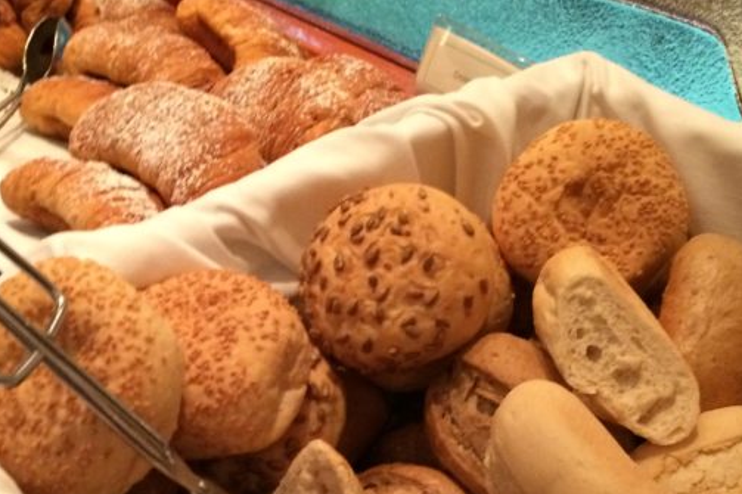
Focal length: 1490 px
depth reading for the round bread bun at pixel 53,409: 53.9 cm
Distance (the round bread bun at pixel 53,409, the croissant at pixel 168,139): 31.2 cm
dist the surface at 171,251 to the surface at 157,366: 7.3 cm
